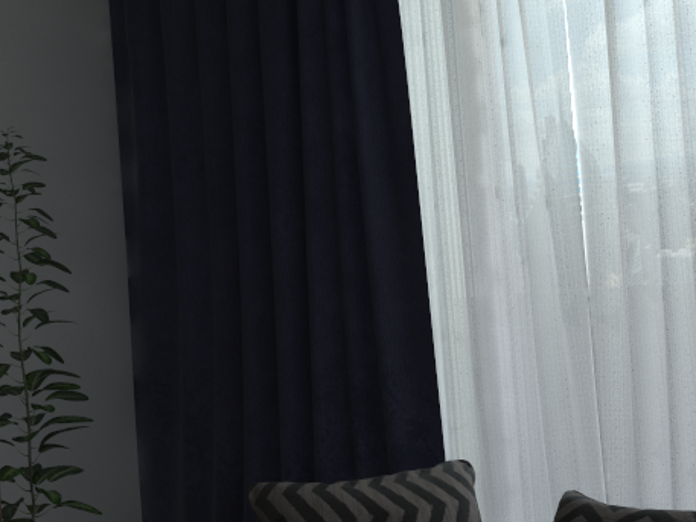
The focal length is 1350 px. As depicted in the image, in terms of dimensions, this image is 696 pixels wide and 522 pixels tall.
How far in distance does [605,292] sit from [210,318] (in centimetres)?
177

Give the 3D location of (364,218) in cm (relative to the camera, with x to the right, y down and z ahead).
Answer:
(6, -14, 451)

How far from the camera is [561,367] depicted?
408 cm

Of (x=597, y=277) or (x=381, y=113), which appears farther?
(x=381, y=113)

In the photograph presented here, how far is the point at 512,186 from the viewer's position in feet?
13.8

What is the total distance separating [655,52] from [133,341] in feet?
8.55

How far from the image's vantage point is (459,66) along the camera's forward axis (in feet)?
14.0

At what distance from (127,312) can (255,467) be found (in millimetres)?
954

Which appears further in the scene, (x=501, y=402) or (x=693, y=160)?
(x=501, y=402)

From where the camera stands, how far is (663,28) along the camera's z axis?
3768mm

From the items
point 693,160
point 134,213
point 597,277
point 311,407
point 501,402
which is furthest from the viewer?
point 134,213

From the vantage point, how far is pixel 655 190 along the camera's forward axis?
383 cm

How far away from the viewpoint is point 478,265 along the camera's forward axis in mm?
4261

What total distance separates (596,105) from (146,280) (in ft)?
7.12

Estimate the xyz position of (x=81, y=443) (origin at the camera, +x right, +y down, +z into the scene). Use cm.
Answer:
(-100, 69, 533)

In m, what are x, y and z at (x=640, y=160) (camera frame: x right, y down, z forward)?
(0.84, -0.29, 3.82)

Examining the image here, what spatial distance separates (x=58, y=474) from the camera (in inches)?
184

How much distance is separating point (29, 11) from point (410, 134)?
1.77 meters

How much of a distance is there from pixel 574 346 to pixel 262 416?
1.38 m

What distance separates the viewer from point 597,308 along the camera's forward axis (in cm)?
394

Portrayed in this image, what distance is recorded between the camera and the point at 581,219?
3973mm

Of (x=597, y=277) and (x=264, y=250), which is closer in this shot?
(x=597, y=277)

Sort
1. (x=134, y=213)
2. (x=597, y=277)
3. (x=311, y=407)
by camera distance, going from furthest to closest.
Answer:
(x=134, y=213) > (x=311, y=407) > (x=597, y=277)
